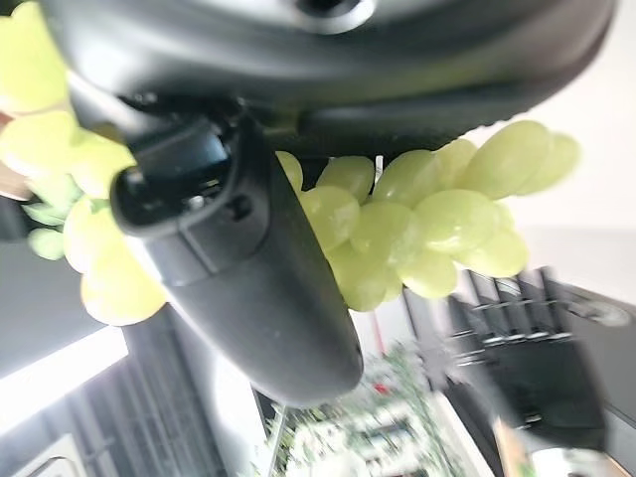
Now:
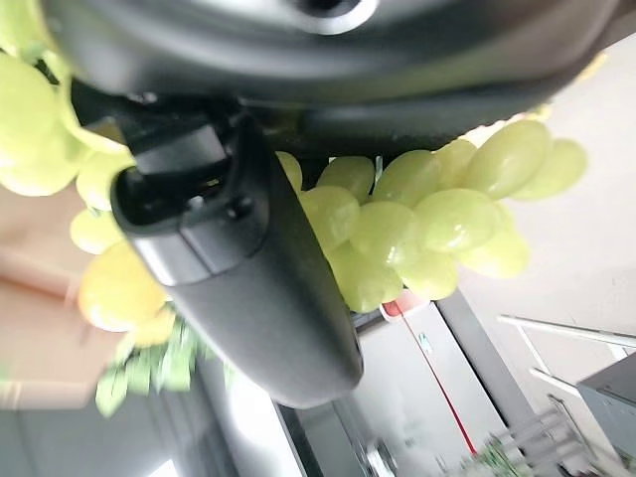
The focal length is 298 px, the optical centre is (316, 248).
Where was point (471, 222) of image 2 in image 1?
moved
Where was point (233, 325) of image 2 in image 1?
on the gripper
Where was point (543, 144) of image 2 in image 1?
moved
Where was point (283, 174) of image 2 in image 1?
on the gripper
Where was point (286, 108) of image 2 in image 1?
on the gripper
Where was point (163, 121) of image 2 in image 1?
on the gripper
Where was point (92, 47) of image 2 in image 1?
on the gripper
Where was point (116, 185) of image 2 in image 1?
on the gripper
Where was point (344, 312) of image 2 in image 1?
on the gripper
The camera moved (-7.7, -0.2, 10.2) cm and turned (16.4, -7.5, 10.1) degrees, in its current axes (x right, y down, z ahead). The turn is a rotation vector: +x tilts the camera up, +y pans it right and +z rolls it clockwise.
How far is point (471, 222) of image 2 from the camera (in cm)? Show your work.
Same point in image 1: it moved, so can't triangulate
Depth ≈ 9.2 cm
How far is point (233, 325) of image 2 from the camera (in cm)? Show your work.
Same point in image 1: it moves with the camera, so can't triangulate
Depth ≈ 6.8 cm
